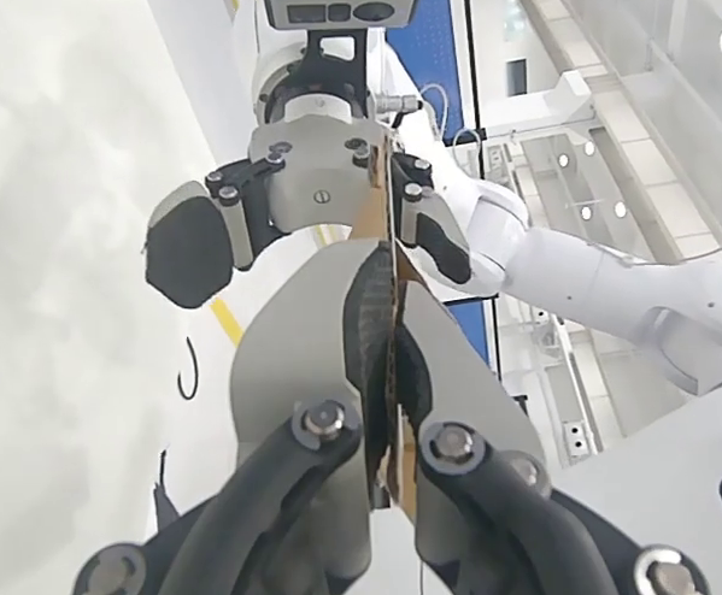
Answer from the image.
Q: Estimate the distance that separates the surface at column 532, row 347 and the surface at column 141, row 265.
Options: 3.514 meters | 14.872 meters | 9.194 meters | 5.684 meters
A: 5.684 meters
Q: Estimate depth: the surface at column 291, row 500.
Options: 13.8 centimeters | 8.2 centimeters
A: 8.2 centimeters
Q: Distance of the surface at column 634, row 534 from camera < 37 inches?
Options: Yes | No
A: Yes
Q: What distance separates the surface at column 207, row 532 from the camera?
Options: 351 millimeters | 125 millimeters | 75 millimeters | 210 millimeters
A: 75 millimeters
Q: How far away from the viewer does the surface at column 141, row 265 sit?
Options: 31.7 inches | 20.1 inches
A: 20.1 inches
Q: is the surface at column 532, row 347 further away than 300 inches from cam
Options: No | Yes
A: No
